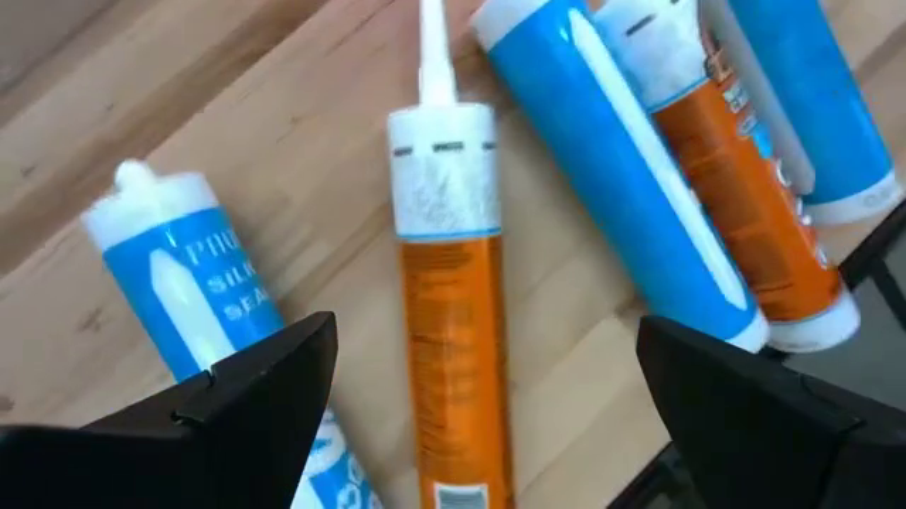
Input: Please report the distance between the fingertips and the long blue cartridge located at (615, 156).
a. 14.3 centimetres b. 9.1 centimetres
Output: a.
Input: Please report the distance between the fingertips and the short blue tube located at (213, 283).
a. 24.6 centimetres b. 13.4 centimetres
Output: b.
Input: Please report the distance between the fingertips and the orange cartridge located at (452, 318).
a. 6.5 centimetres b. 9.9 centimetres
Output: b.
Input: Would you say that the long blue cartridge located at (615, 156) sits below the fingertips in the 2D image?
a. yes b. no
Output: b.
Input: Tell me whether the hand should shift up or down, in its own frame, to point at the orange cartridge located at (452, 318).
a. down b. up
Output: a.
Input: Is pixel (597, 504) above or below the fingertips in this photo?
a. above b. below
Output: b.
